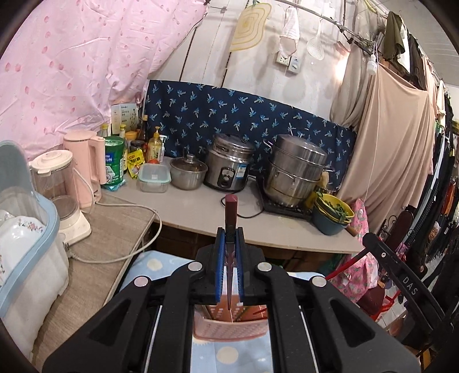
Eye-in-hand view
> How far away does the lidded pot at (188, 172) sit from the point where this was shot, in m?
The lidded pot at (188, 172) sits about 0.796 metres away.
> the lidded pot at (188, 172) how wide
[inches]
7.1 inches or so.
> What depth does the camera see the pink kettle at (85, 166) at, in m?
Around 0.418 metres.
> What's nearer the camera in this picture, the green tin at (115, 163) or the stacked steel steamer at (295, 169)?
The green tin is the nearer one.
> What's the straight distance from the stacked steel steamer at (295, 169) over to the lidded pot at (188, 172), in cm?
Estimated: 49.2 centimetres.
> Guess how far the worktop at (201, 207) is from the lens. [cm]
It's roughly 74.9 centimetres from the lens.
